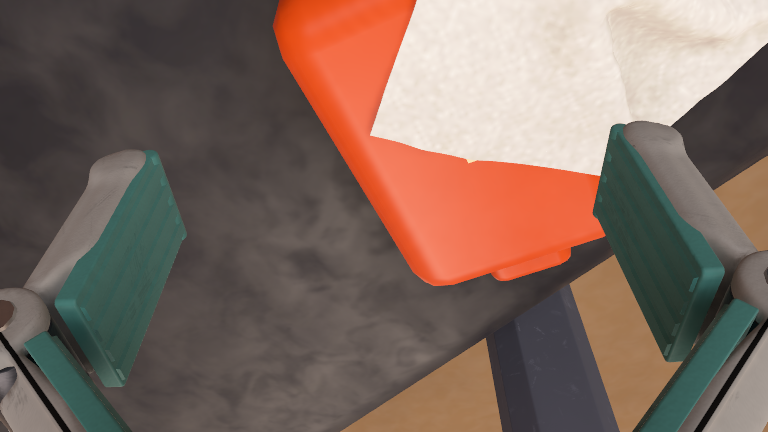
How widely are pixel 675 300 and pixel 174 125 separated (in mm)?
280

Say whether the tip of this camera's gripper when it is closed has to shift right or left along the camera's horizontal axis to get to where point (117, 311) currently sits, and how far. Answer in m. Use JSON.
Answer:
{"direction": "left", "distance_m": 0.049}

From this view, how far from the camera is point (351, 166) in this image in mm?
295

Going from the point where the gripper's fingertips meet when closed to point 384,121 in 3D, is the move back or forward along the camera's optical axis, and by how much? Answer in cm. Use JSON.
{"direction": "forward", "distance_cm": 13.0}

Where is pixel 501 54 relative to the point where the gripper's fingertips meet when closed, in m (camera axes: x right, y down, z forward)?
(0.048, -0.058, 0.112)

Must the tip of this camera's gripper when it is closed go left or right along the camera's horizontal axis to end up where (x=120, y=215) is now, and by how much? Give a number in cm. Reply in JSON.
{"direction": "left", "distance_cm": 5.0}

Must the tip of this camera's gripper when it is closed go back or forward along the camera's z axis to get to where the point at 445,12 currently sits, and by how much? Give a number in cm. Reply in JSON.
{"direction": "forward", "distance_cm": 10.0}

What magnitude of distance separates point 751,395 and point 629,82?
9.81 inches

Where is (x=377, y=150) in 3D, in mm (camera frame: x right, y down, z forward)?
(-3, -30, 278)

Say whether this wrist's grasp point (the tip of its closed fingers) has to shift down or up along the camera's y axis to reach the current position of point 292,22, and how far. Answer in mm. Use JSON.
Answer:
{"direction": "up", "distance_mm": 71}

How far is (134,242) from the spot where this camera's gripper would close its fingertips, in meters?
0.05

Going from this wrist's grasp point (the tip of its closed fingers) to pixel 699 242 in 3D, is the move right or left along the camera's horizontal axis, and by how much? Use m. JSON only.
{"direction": "right", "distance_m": 0.051}

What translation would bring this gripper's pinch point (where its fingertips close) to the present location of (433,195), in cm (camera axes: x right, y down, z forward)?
(2.4, -0.2, 16.0)

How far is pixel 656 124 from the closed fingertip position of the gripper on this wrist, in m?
0.06

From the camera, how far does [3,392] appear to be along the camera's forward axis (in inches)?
3.66

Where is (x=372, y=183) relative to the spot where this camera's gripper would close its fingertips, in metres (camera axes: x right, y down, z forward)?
(-0.006, -0.008, 0.158)

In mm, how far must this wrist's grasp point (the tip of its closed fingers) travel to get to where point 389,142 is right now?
142

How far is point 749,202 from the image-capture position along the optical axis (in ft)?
3.34

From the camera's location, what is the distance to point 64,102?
1.023 ft

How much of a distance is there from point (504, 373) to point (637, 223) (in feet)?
1.53
